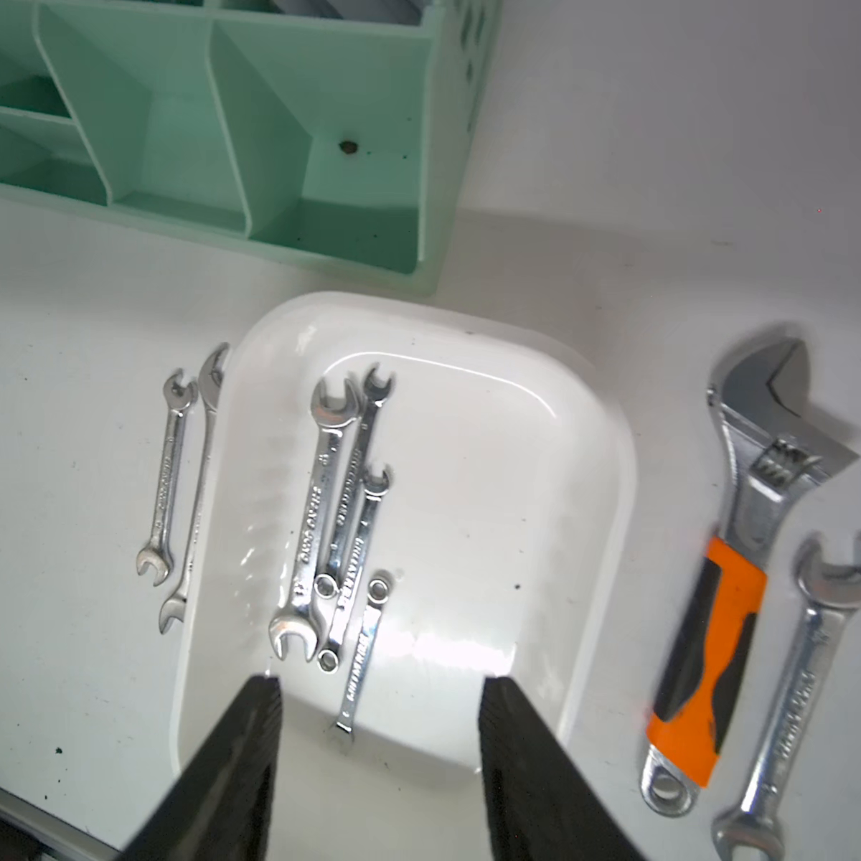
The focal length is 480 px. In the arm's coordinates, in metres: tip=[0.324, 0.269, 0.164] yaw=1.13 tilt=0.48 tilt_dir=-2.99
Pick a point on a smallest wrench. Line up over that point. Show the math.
Smallest wrench: pixel (377, 590)
Going straight down, the gripper lands at: (454, 514)
Offset right in the image ≈ -0.040 m
Offset up in the image ≈ -0.042 m
Image right, in the arm's axes = (cos(yaw), sin(yaw)) = (cos(1.13), sin(1.13)) = (0.427, 0.904)
Image up, in the arm's axes = (-sin(yaw), cos(yaw)) = (-0.904, 0.427)
Move = offset right × image right + offset up × image up = -0.040 × (0.427, 0.904) + (-0.042) × (-0.904, 0.427) = (0.021, -0.054) m
Target = tip + move = (0.324, 0.269) + (0.021, -0.054) = (0.345, 0.215) m
Length of the move = √(0.021² + (-0.054)²) = 0.058 m
Lined up before the move (within 0.02 m)? 0.058 ≥ 0.02, so no
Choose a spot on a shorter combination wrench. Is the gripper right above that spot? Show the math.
Shorter combination wrench: pixel (181, 396)
Going straight down, the gripper lands at: (454, 514)
Offset right in the image ≈ -0.159 m
Offset up in the image ≈ 0.054 m
Image right, in the arm's axes = (cos(yaw), sin(yaw)) = (cos(1.13), sin(1.13)) = (0.427, 0.904)
Image up, in the arm's axes = (-sin(yaw), cos(yaw)) = (-0.904, 0.427)
Move = offset right × image right + offset up × image up = -0.159 × (0.427, 0.904) + 0.054 × (-0.904, 0.427) = (-0.117, -0.121) m
Target = tip + move = (0.324, 0.269) + (-0.117, -0.121) = (0.207, 0.148) m
Length of the move = √((-0.117)² + (-0.121)²) = 0.168 m
Lined up (within 0.02 m)? 0.168 ≥ 0.02, so no
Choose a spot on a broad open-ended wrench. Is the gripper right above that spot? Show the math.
Broad open-ended wrench: pixel (291, 623)
Going straight down, the gripper lands at: (454, 514)
Offset right in the image ≈ -0.090 m
Offset up in the image ≈ -0.065 m
Image right, in the arm's axes = (cos(yaw), sin(yaw)) = (cos(1.13), sin(1.13)) = (0.427, 0.904)
Image up, in the arm's axes = (-sin(yaw), cos(yaw)) = (-0.904, 0.427)
Move = offset right × image right + offset up × image up = -0.090 × (0.427, 0.904) + (-0.065) × (-0.904, 0.427) = (0.020, -0.109) m
Target = tip + move = (0.324, 0.269) + (0.020, -0.109) = (0.344, 0.160) m
Length of the move = √(0.020² + (-0.109)²) = 0.111 m
Lined up (within 0.02 m)? 0.111 ≥ 0.02, so no
